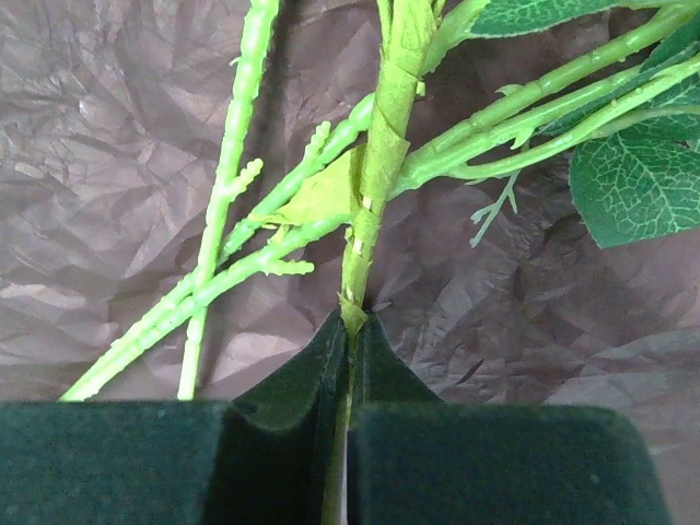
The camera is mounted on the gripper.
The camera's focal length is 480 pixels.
(1) Depth reading at point (457, 330)? (in millimeters) Number only.
Solution: 146
(2) Tell me if point (665, 375) is beyond 300 mm from the camera.
Solution: no
(3) What's the range from the camera to point (604, 277)? (in millimeters) Number only.
Solution: 132
